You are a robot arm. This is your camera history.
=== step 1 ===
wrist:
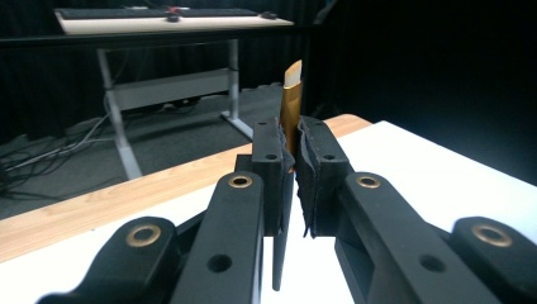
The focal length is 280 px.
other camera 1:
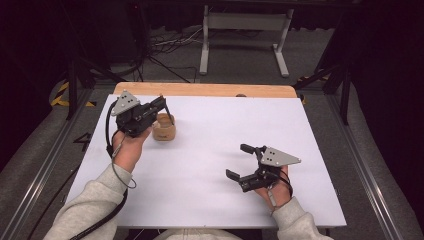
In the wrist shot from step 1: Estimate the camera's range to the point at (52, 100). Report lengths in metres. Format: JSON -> {"answer_m": 1.65}
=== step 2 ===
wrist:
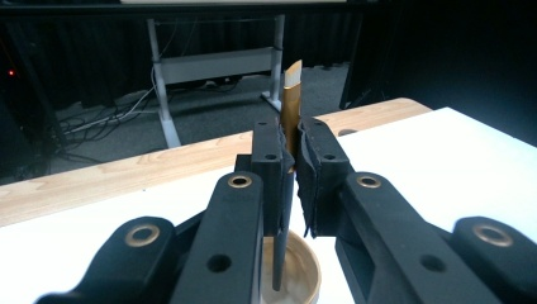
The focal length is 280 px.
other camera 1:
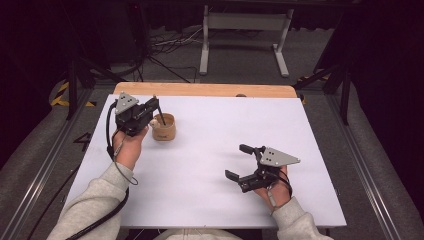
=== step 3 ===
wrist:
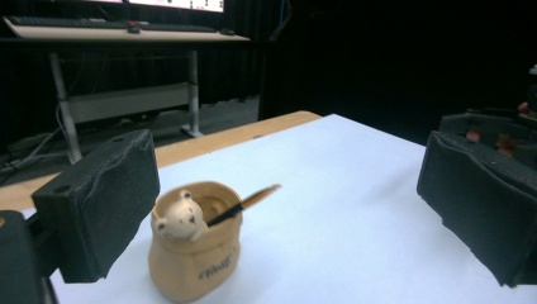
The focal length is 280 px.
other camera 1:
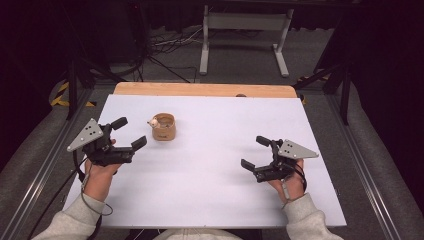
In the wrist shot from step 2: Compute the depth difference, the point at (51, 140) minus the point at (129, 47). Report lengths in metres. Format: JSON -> {"answer_m": -0.43}
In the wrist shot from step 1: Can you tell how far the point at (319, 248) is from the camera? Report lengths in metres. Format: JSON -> {"answer_m": 0.33}
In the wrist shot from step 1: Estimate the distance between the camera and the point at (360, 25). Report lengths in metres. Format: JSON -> {"answer_m": 1.27}
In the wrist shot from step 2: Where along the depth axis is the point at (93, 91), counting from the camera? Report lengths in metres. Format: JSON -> {"answer_m": 1.75}
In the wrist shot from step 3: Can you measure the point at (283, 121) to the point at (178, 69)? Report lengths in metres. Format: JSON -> {"answer_m": 1.48}
